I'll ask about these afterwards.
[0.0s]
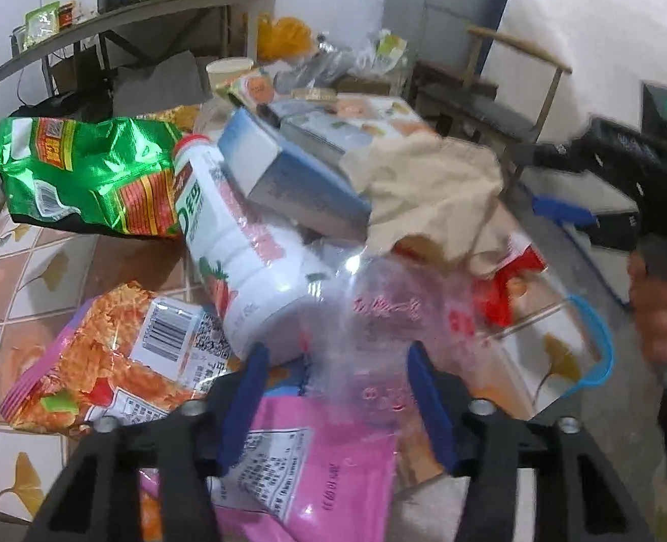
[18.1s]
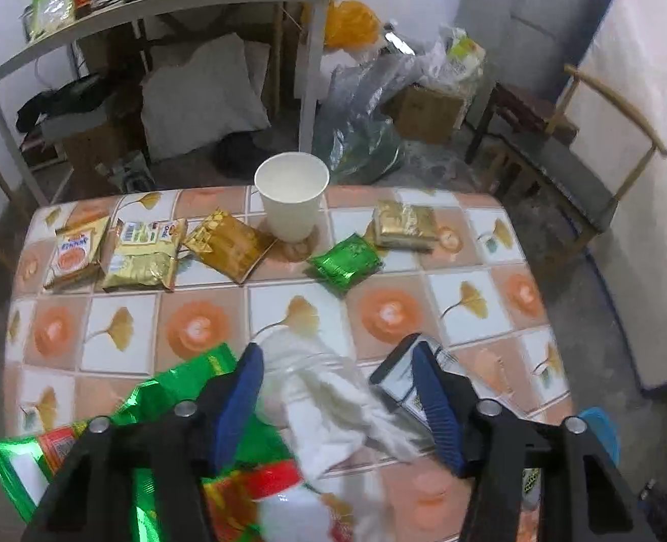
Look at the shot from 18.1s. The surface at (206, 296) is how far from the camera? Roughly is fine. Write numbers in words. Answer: Thirty centimetres.
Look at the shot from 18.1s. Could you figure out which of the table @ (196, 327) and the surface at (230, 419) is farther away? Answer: The table @ (196, 327).
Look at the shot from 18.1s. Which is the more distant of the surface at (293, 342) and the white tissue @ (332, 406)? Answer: The surface at (293, 342).
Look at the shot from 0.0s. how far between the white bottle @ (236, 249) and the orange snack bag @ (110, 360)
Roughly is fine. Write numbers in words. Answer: Ten centimetres.
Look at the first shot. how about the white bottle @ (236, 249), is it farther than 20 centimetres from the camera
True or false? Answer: False.
